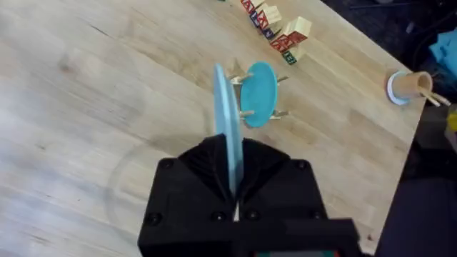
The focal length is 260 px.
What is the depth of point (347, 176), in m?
0.597
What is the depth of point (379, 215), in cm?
62.4
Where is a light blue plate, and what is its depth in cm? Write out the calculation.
Position in the image: (259, 88)
Edges: (259, 62), (259, 126)
Size in pixels = 126 - 62 = 64 px
Real size: about 11.2 cm
Distance from the camera = focal length * real size / size in pixels = 260 * 11.2 / 64 = 45.5 cm
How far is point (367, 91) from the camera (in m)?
0.625
